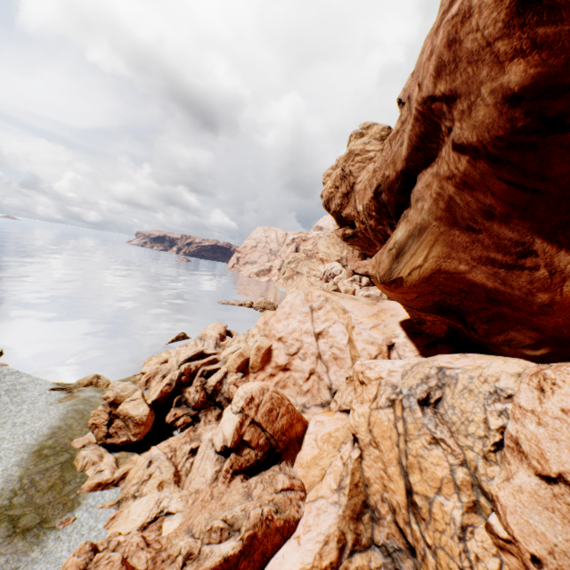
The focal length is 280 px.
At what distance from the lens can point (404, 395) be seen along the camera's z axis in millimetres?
10125

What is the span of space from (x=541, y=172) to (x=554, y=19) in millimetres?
2915

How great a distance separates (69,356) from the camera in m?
26.9

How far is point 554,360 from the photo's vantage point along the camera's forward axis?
8438 mm

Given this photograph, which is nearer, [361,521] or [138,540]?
[138,540]

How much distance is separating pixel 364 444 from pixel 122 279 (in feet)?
244

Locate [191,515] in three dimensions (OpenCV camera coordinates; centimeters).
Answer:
(-379, 928, 1148)

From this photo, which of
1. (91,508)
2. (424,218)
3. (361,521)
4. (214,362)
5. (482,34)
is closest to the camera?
(482,34)

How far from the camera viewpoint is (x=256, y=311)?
203 feet

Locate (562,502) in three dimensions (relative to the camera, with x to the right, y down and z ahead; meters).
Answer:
(6.26, 4.91, 6.43)

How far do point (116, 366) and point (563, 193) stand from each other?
31498 mm

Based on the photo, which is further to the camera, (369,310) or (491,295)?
(369,310)

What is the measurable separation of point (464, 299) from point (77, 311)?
47.0 metres

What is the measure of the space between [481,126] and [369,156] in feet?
137

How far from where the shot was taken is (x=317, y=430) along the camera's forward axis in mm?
14117

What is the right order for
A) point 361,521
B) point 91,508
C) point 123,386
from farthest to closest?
point 123,386, point 91,508, point 361,521

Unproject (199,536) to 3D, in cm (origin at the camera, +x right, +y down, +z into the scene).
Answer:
(-305, 902, 1022)

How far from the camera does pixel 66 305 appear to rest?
137 ft

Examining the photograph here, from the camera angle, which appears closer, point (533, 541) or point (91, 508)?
point (533, 541)

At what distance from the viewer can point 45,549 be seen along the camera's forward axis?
33.7 ft

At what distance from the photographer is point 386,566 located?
9.98 meters

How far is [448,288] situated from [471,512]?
6436 mm

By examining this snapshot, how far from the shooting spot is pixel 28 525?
10906 mm
